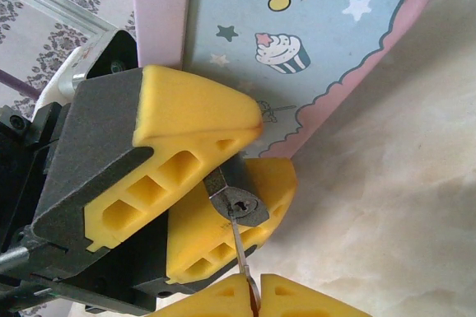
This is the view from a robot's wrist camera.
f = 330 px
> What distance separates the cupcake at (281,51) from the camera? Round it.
around 4 inches
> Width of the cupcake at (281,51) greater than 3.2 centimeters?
no
